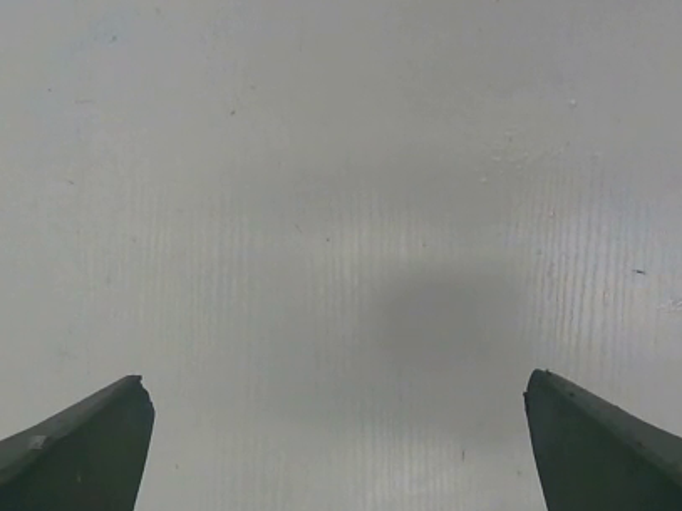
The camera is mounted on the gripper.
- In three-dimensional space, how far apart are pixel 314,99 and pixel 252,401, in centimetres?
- roughly 15.7 centimetres
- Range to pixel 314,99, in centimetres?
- roughly 33.4 centimetres
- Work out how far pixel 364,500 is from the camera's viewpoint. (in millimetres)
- roughly 326 millimetres
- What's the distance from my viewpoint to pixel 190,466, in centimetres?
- roughly 34.4 centimetres
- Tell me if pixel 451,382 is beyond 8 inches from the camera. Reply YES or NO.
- YES
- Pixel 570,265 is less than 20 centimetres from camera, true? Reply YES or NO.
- NO
